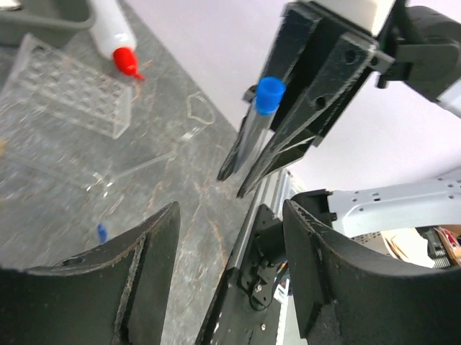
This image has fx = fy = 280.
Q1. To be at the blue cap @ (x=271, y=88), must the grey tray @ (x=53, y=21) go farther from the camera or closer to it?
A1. closer

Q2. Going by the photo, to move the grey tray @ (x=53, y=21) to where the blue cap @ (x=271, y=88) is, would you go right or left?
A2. right

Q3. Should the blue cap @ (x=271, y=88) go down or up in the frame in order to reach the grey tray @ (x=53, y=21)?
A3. up

